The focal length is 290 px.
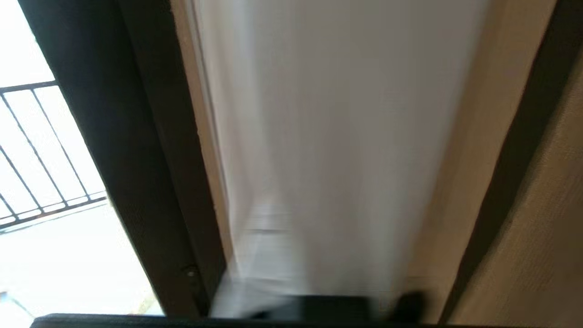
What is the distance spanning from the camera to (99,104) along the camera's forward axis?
334mm

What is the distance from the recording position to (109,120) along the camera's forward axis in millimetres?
345

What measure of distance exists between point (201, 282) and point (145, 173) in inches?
8.76

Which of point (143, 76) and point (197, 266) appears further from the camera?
point (197, 266)

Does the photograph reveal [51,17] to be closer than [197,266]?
Yes

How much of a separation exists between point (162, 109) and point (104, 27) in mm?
101

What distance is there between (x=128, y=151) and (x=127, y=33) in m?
0.138

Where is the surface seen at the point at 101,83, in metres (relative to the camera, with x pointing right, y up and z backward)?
(-0.220, 0.096, -0.327)

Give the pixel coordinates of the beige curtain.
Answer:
[546,228]

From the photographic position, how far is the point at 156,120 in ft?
1.198

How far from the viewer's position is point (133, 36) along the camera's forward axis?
319mm

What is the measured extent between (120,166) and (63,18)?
16.8cm

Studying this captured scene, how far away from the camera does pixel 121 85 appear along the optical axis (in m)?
0.336

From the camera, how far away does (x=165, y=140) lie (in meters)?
0.378

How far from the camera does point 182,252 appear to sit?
0.461 metres

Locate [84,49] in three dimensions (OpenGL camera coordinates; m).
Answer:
(-0.226, 0.126, -0.307)

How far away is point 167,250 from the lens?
1.466 ft

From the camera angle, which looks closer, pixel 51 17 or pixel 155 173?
pixel 51 17
